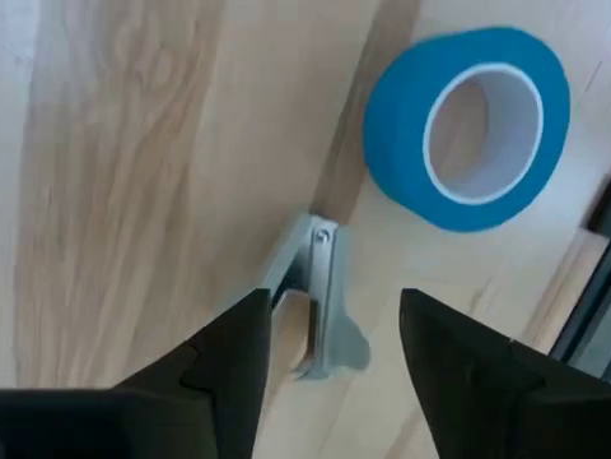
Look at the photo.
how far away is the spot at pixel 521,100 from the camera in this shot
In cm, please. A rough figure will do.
13 centimeters
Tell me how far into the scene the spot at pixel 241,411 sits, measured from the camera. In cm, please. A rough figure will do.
7 centimeters
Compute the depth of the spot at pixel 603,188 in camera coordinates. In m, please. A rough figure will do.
0.18 meters
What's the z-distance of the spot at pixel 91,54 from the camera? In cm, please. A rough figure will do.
11 centimeters
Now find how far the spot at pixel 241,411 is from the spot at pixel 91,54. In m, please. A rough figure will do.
0.10 meters
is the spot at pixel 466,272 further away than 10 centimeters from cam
yes
